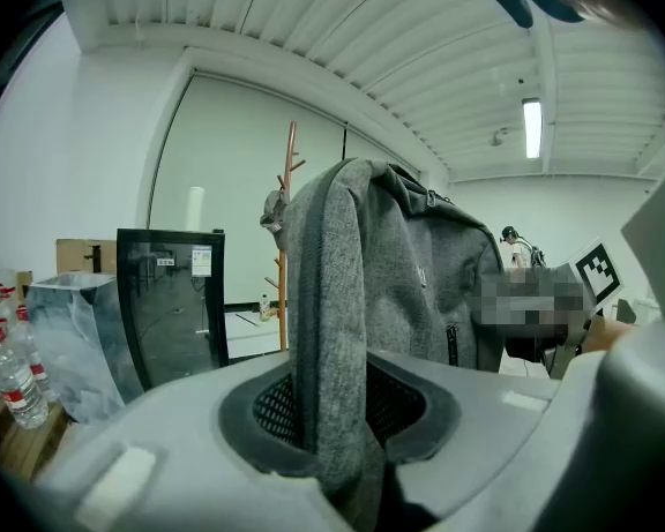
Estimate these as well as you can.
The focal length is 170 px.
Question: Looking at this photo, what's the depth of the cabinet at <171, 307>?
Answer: The depth is 18.5 in.

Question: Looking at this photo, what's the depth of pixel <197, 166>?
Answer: The depth is 41.9 in.

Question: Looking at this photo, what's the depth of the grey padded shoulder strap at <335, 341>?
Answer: The depth is 3.0 in.

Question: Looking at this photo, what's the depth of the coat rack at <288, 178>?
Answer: The depth is 31.8 in.

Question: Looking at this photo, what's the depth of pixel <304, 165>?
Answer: The depth is 62.6 in.

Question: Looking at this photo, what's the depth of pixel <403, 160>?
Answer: The depth is 99.0 in.

